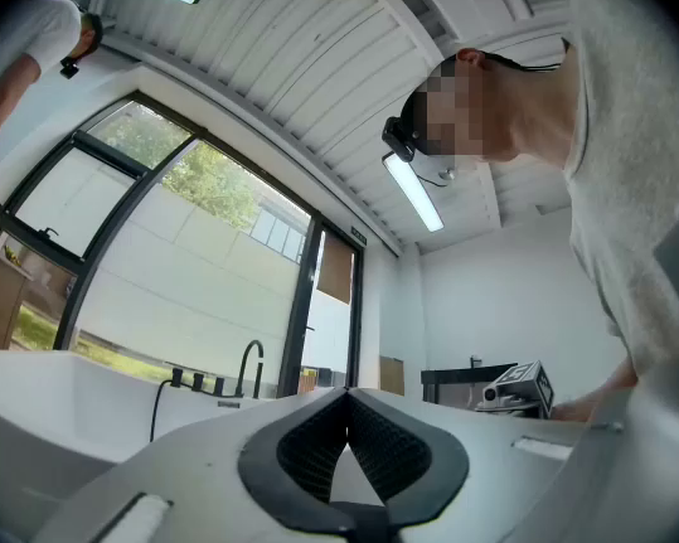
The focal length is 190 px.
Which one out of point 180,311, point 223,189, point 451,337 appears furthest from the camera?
point 451,337

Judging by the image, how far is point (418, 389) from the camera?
186.8cm

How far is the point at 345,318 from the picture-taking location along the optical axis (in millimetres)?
2143

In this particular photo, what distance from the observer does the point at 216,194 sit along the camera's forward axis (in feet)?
4.722

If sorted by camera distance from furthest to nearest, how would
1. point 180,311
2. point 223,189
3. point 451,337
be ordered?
point 451,337
point 223,189
point 180,311

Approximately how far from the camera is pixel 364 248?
2.821 metres

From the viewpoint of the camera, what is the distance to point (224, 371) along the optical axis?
3.606 ft

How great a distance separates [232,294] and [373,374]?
1560 millimetres

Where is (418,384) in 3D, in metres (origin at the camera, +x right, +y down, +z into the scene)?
(0.934, 1.307, 1.898)

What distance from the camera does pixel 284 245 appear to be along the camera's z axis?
6.045 ft

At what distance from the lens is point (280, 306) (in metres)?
1.600

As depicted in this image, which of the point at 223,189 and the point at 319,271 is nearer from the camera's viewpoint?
the point at 223,189

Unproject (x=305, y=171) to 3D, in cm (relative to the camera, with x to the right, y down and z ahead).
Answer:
(-35.3, -105.6, 188.5)

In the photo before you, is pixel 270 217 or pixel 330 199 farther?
pixel 330 199

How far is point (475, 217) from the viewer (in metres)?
2.267

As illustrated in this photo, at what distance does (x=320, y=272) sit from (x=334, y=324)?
583 mm

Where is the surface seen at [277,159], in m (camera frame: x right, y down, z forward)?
(-0.612, -1.140, 1.735)

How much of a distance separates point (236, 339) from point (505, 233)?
10.922 feet

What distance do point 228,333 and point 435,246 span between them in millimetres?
2960

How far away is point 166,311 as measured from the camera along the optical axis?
3.125ft

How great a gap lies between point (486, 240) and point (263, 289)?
2879mm

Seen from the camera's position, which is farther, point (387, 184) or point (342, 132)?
point (387, 184)

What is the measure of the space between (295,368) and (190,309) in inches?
36.70
